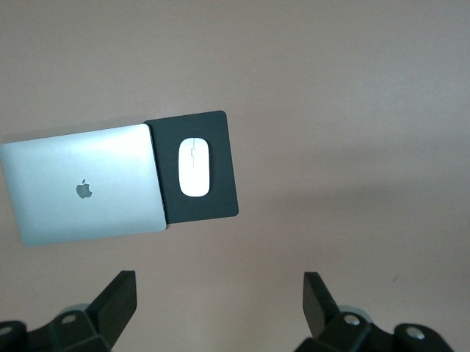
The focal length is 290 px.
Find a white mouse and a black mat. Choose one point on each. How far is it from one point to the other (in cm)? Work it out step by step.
White mouse: pixel (194, 166), depth: about 53.7 cm
Black mat: pixel (221, 132), depth: about 54.5 cm
Difference across the image: about 8.3 cm
Depth difference = 54.5 - 53.7 = 0.8 cm
Total distance = sqrt(difference across the image^2 + depth difference^2) = sqrt(8.3^2 + 0.8^2) = 8.3 cm
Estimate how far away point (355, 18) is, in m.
0.512
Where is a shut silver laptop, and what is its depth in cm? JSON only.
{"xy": [81, 183], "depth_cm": 55.4}
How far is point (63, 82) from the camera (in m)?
0.537
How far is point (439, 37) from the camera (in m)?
0.515
